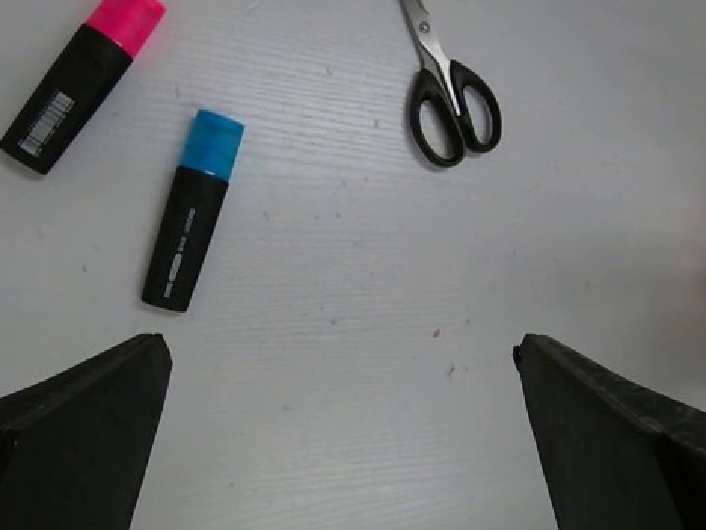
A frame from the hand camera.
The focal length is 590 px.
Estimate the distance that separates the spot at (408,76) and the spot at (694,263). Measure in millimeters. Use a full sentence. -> Measured point to point, the spot at (408,76) and the spot at (694,263) are 284 millimetres apart.
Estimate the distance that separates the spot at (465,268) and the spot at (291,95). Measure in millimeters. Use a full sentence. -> Measured point to point, the spot at (465,268) and the spot at (291,95) are 152 millimetres apart.
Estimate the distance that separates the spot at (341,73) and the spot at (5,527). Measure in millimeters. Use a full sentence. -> Measured point to point, the spot at (341,73) and the spot at (5,527) are 310 millimetres apart.
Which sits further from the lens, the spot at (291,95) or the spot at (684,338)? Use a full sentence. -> Ranking the spot at (684,338) and the spot at (291,95) by depth, the farther comes out as the spot at (684,338).
